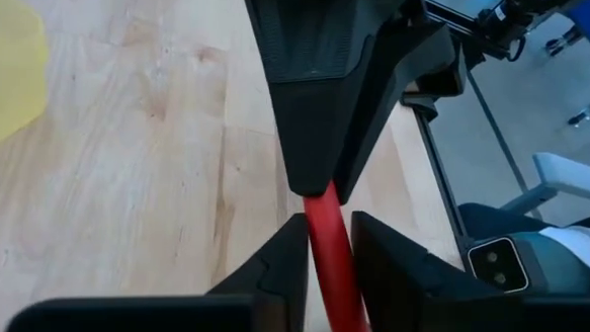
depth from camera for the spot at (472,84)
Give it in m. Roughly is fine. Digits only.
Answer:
2.25
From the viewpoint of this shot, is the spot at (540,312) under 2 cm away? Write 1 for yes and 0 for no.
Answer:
0
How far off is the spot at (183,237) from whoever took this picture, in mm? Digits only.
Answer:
219
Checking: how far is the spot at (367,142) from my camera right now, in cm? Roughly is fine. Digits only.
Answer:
11
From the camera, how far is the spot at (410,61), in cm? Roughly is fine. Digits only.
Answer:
12
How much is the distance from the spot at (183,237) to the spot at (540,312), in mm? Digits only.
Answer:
212
